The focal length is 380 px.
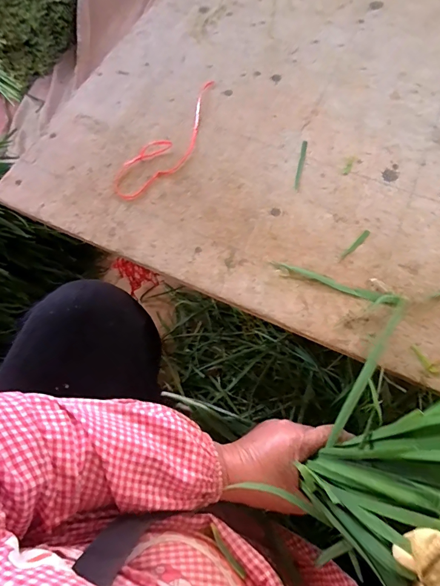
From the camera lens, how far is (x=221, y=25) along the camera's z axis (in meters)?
0.55

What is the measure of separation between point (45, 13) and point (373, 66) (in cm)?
89.3

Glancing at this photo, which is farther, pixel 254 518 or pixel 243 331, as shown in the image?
pixel 243 331

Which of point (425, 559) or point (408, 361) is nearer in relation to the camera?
point (425, 559)

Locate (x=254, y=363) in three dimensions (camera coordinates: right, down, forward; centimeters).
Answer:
(5.9, 12.0, 64.4)

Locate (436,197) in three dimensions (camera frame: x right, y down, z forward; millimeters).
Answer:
(243, -107, 425)

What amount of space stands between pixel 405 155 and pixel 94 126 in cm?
38.8

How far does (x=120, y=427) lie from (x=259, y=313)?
0.556 ft

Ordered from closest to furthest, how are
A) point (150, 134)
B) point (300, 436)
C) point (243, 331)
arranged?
point (300, 436) < point (150, 134) < point (243, 331)

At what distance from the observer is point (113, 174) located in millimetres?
459

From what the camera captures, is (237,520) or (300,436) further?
(237,520)

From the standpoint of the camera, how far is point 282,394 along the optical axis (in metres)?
0.60

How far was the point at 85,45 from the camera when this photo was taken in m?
1.07

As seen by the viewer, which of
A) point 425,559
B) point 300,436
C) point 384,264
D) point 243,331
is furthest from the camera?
point 243,331

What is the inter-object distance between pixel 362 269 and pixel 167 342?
459 millimetres

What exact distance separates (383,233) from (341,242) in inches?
1.87

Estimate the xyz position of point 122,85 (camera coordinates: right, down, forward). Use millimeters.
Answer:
(-131, -280, 511)

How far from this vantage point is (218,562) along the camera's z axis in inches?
11.86

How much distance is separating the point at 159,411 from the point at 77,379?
110 millimetres

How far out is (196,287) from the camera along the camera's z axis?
400 millimetres

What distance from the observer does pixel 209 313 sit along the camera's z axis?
2.501ft

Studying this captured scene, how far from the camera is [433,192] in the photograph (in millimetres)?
426

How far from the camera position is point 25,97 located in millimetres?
1010
